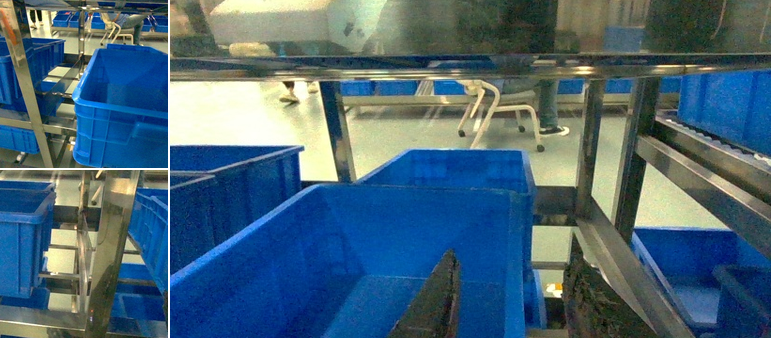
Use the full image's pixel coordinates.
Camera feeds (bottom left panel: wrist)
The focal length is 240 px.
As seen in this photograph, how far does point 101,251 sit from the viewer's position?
0.338m

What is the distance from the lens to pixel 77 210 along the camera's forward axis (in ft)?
3.626

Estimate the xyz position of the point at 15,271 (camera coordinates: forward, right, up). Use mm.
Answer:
(441, -129, -32)

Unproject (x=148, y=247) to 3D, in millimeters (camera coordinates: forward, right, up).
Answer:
(631, 158, 18)

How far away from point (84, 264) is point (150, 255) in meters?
0.183

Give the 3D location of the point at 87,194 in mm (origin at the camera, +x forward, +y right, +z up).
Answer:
(1057, 15, 260)

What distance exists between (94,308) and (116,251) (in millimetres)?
107

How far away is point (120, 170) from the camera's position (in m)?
0.278

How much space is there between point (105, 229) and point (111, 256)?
0.140 feet

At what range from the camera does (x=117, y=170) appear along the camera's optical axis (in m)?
0.278

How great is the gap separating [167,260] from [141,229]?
225 mm

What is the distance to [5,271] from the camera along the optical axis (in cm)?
44.1

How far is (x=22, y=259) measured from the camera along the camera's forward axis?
43.7 centimetres

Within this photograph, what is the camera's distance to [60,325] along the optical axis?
430 millimetres

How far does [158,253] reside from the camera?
576 millimetres

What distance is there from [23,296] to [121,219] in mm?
262

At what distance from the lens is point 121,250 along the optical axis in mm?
337
